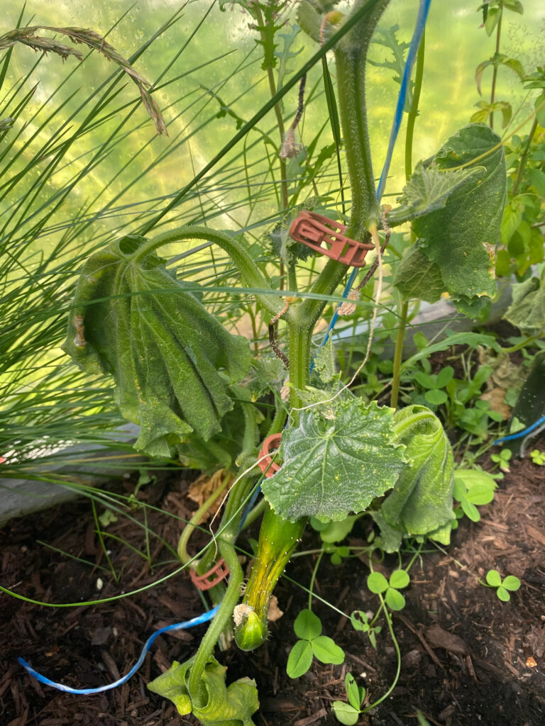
the plastic trellis clip seen at (328, 239) measured length: 0.045m
nearer of the young cucumber fruit seen at (265, 577) and the plastic trellis clip seen at (328, 239): The plastic trellis clip
breadth of the blue plastic cord seen at (134, 667): 0.004m
the plastic trellis clip seen at (328, 239) / the blue plastic cord seen at (134, 667) distance: 0.346m
